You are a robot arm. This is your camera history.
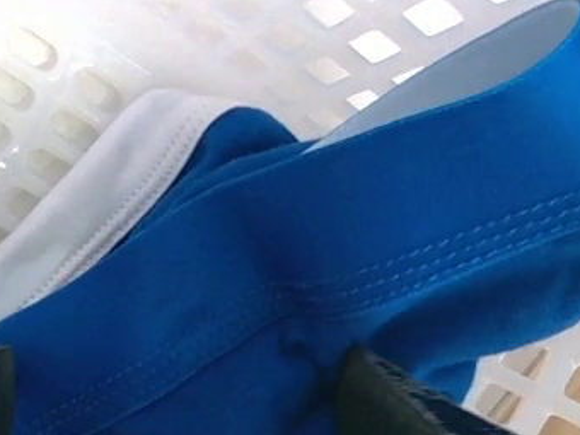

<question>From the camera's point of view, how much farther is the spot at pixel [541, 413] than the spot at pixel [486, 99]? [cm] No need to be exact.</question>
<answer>12</answer>
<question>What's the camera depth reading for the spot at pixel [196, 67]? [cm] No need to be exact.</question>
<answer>18</answer>
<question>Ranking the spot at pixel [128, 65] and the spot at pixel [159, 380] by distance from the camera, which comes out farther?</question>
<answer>spot at pixel [128, 65]</answer>
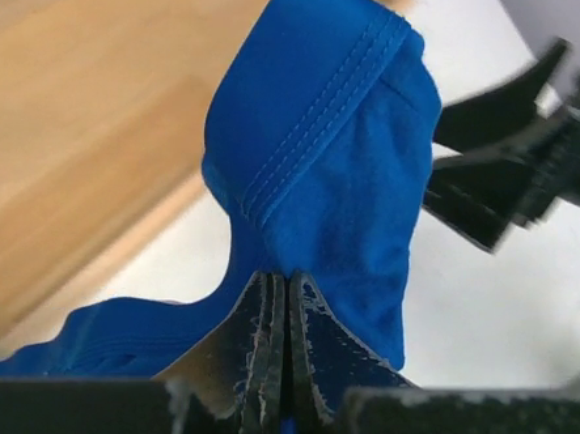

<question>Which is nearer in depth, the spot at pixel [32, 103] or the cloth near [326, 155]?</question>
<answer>cloth near [326, 155]</answer>
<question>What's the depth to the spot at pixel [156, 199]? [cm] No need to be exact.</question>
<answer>48</answer>
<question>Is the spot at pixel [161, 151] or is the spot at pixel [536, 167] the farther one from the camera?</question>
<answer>spot at pixel [161, 151]</answer>
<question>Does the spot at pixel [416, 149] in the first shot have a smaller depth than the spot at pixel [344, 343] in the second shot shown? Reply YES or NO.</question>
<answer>NO</answer>
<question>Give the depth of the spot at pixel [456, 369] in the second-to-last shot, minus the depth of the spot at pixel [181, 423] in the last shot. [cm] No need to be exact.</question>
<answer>10</answer>
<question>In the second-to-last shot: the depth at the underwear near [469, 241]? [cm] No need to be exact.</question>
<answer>12</answer>
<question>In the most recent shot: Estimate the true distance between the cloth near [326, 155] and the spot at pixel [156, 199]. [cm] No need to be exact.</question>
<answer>36</answer>
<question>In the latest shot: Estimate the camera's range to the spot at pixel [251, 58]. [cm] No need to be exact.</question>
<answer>14</answer>
